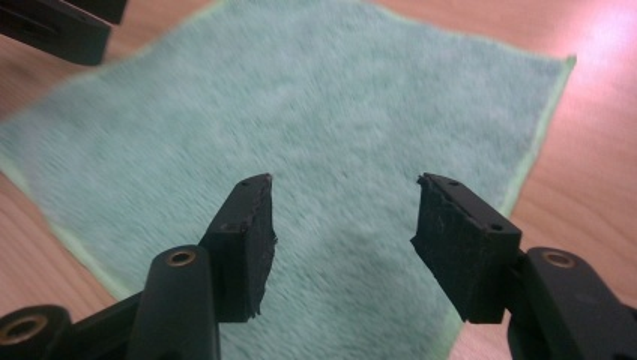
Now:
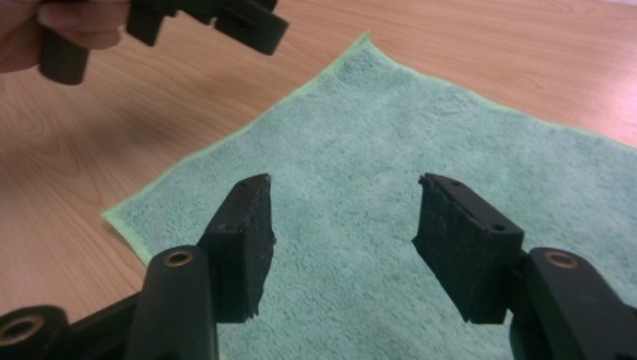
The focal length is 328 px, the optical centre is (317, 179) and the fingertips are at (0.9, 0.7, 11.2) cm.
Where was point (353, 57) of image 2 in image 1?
out of view
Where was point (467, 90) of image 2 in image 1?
[376, 4]
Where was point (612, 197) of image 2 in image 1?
[497, 94]
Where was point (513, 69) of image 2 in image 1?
out of view
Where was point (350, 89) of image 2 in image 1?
[258, 9]
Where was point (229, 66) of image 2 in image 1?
out of view
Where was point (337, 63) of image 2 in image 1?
out of view
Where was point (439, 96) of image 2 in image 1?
[346, 11]
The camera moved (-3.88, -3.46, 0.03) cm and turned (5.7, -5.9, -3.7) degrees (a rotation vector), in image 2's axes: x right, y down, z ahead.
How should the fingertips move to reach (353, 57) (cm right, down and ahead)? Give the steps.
In image 1: out of view, so can't triangulate
Depth by eye ≈ 28.3 cm
Right of the camera = (x − centre x) × depth ÷ focal length = (353 − 317) × 28.3 ÷ 328 = 3.1 cm
Down from the camera = (y − centre y) × depth ÷ focal length = (57 − 179) × 28.3 ÷ 328 = -10.5 cm
From the fingertips = (right, down, depth) − fingertips = (3.1, -10.5, 28.3) − (0.9, 0.7, 11.2) = (2.2, -11.2, 17.1) cm
Between the fingers? no
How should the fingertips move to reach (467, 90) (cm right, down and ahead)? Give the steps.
In image 1: (376, 4)
Lens distortion: small
Without the rotation = (376, 4) rotated by (-5.7, 5.9, 3.7) degrees = (418, 45)
Parallax in x = 418 − 467 = -49 px
Pixels from centre = 418 − 317 = 101 px
Depth = (focal length × move right − pixels from centre × move ahead) ÷ parallax = (328 × (-3.88) − 101 × 0.03) ÷ (-49) = (-1272.64 − 3.03) ÷ (-49) = -1275.67 ÷ (-49) = 26.0 cm
Right of the camera = (x − centre x) × depth ÷ focal length = (467 − 317) × 26.0 ÷ 328 = 11.9 cm
Down from the camera = (y − centre y) × depth ÷ focal length = (90 − 179) × 26.0 ÷ 328 = -7.1 cm
From the fingertips = (right, down, depth) − fingertips = (11.9, -7.1, 26.0) − (0.9, 0.7, 11.2) = (11.0, -7.8, 14.8) cm
Between the fingers? no
